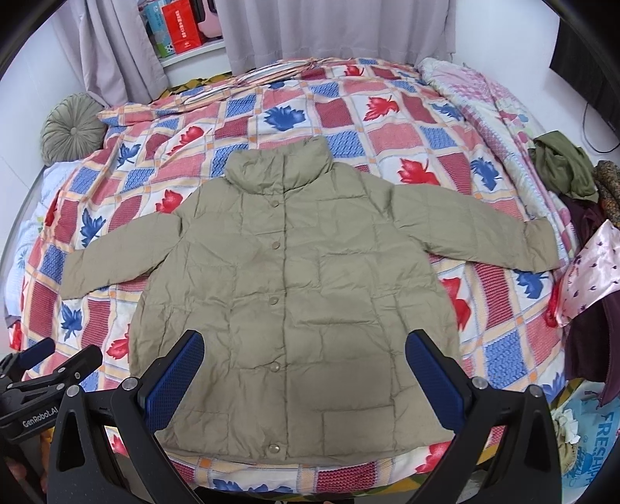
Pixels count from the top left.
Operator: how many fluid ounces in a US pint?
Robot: 16 fl oz
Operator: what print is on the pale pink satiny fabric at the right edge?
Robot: small dark hearts or spots
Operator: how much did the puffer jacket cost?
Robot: Can't tell the jacket's price from a photo.
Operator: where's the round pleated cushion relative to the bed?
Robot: next to it, at the left side
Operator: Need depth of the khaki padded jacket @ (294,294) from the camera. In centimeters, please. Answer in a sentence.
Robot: From the viewpoint of this photo, the khaki padded jacket @ (294,294) is 38.6 centimeters away.
